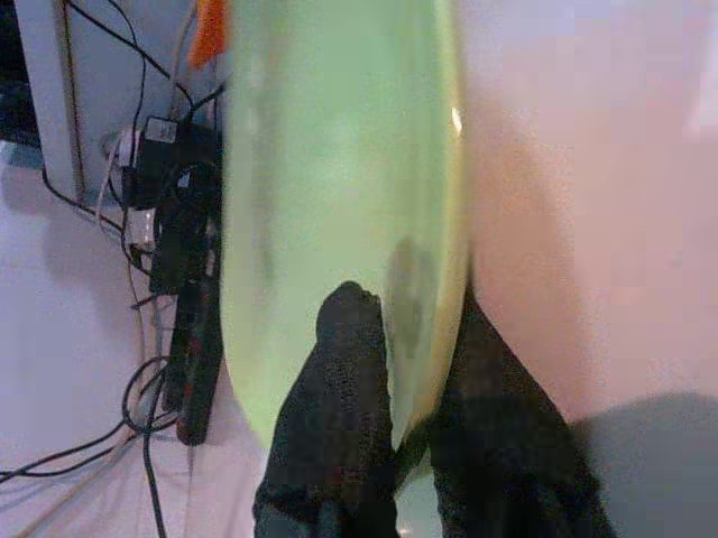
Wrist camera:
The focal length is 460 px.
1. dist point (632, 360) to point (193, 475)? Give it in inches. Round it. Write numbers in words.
Twenty-three inches
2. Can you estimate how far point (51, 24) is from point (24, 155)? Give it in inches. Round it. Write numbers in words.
Twelve inches
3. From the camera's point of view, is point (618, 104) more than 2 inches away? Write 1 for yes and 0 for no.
1
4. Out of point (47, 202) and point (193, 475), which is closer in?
Point (193, 475)
